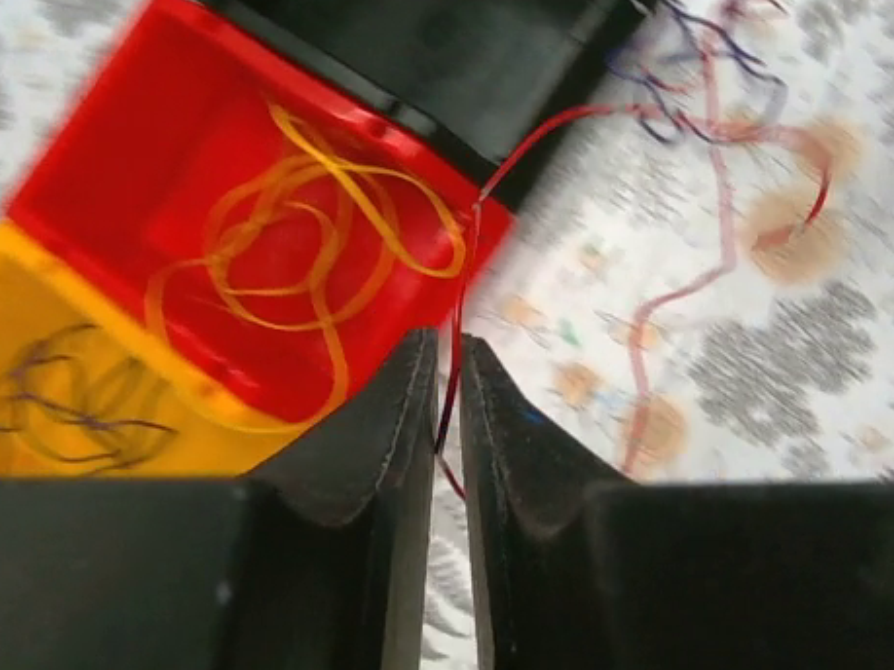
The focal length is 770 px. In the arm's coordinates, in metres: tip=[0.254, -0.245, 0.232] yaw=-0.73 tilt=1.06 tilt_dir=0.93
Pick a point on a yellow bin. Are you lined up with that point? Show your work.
Yellow bin: at (30, 378)
Going straight down, the gripper lands at: (525, 376)
Gap right in the image ≈ -0.238 m
Gap up in the image ≈ -0.001 m
Image right, in the arm's axes = (cos(yaw), sin(yaw)) = (cos(-0.73), sin(-0.73)) = (0.745, -0.667)
Image up, in the arm's axes = (-sin(yaw), cos(yaw)) = (0.667, 0.745)
Move = gap right × image right + gap up × image up = -0.238 × (0.745, -0.667) + (-0.001) × (0.667, 0.745) = (-0.178, 0.158) m
New position = tip + move = (0.254, -0.245) + (-0.178, 0.158) = (0.076, -0.087) m
Distance to move = √((-0.178)² + 0.158²) = 0.238 m
Lined up (within 0.02 m)? 0.238 ≥ 0.02, so no
